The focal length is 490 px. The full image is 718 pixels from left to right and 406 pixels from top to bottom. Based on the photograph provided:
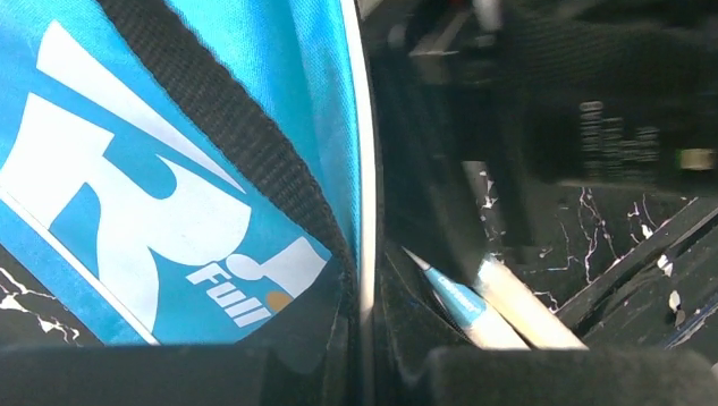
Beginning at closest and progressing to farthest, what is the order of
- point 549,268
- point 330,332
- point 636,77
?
point 330,332
point 636,77
point 549,268

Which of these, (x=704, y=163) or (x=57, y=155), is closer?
(x=704, y=163)

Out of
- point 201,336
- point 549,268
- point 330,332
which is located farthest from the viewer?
point 549,268

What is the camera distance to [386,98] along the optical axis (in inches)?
5.23

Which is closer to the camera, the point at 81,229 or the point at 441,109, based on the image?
the point at 441,109

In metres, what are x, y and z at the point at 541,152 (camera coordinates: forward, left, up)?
(0.136, -0.051, 0.014)

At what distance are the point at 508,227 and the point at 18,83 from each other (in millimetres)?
225

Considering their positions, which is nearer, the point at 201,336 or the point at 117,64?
the point at 117,64

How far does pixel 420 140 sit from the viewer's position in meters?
0.136

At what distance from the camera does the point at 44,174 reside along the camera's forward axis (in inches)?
9.41

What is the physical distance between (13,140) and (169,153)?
6.9 cm

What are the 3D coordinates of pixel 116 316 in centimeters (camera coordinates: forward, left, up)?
(26.1, 12.8, -6.0)

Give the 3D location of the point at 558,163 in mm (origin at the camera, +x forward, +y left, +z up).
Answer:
(135, -56, 11)

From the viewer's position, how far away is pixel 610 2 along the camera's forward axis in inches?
4.72

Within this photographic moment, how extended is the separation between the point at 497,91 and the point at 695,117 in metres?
0.045

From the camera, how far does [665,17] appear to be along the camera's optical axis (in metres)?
0.113

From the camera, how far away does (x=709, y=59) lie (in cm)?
10.4

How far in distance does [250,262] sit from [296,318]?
7.43 inches

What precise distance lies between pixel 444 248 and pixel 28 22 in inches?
8.27

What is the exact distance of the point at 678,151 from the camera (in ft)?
0.378

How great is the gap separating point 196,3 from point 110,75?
54 mm

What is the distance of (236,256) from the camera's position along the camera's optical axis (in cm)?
27.0

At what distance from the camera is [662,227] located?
0.376 meters
